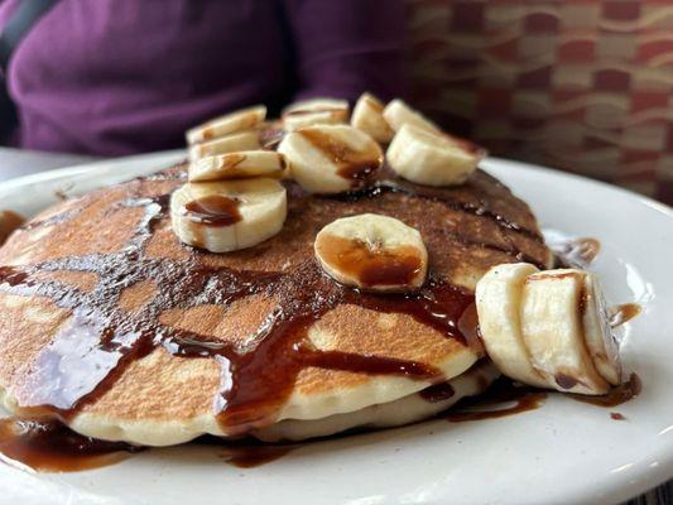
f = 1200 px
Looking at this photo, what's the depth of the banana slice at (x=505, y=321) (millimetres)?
310 millimetres.
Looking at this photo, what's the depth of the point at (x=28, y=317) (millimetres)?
334 millimetres.
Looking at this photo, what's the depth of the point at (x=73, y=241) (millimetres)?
367 millimetres.
